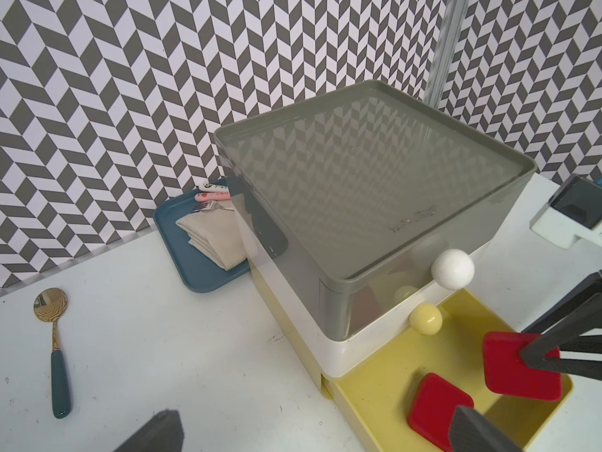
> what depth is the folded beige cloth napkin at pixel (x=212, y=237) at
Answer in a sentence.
Relative to the camera, the folded beige cloth napkin at pixel (x=212, y=237) sits at a depth of 0.443 m.
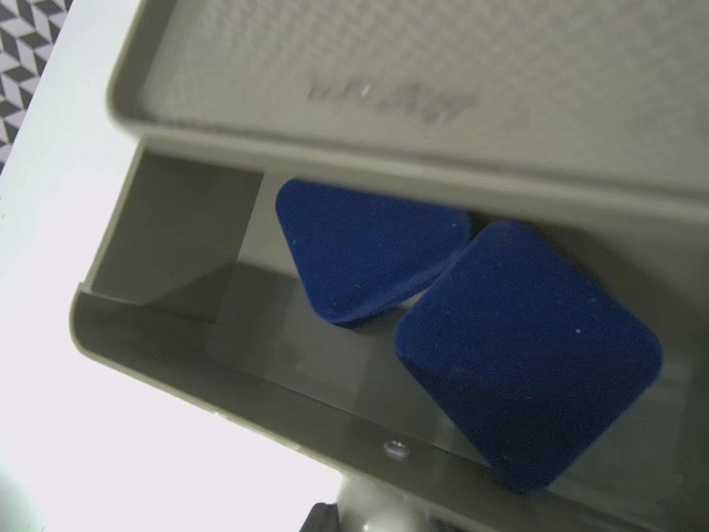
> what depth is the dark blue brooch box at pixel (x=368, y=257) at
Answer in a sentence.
Relative to the camera, the dark blue brooch box at pixel (x=368, y=257) sits at a depth of 0.134 m.
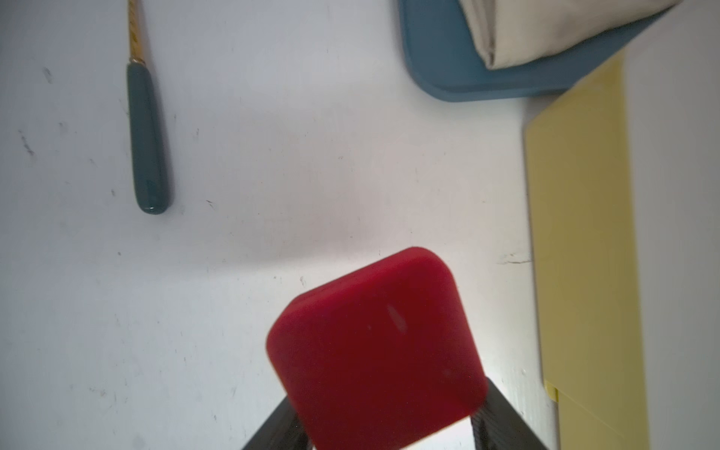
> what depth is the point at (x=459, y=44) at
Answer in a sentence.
Relative to the camera, the point at (x=459, y=44) sits at a depth of 0.180 m.
